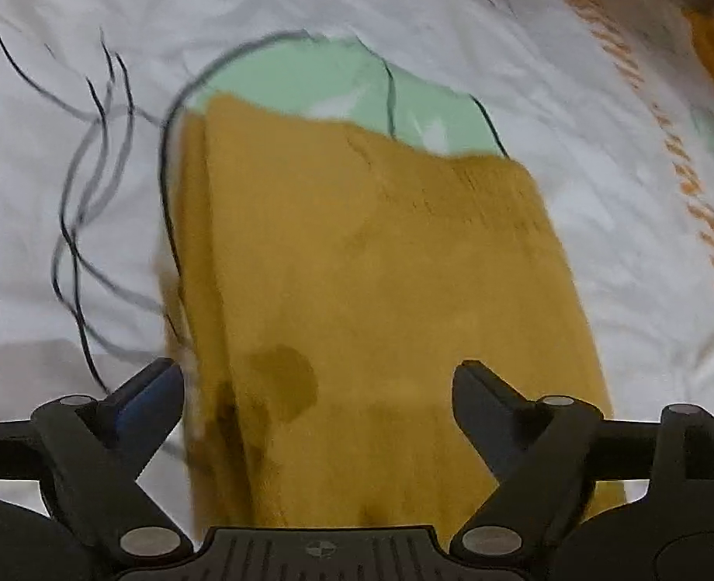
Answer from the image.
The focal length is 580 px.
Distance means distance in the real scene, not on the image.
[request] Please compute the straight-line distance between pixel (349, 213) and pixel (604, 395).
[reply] 16.4 centimetres
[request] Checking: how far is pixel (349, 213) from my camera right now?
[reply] 27.0 centimetres
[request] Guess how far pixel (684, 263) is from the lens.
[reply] 42.8 centimetres
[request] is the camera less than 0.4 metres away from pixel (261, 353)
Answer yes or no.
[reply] yes
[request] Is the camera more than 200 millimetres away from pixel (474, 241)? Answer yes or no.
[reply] yes
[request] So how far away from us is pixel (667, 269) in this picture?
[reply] 40.8 centimetres
